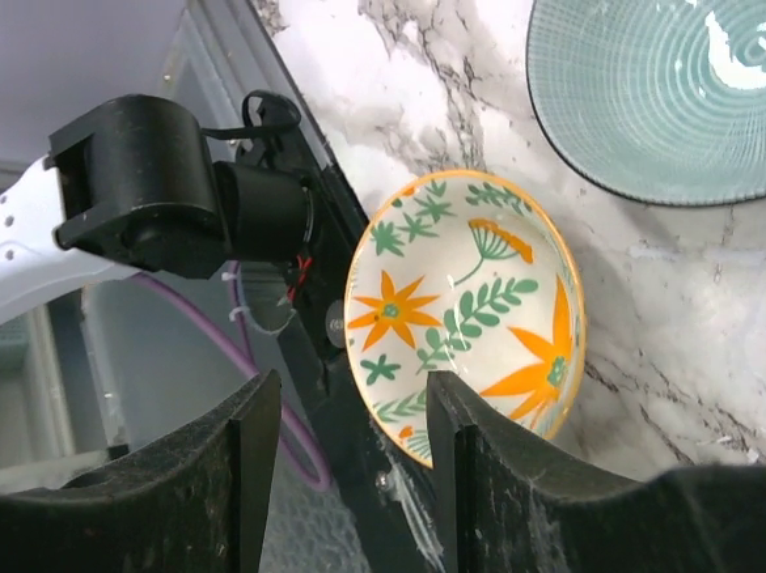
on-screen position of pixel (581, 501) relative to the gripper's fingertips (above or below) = Below.
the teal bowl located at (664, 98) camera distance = 179 millimeters.
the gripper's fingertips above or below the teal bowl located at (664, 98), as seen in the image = Below.
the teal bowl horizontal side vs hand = Right.
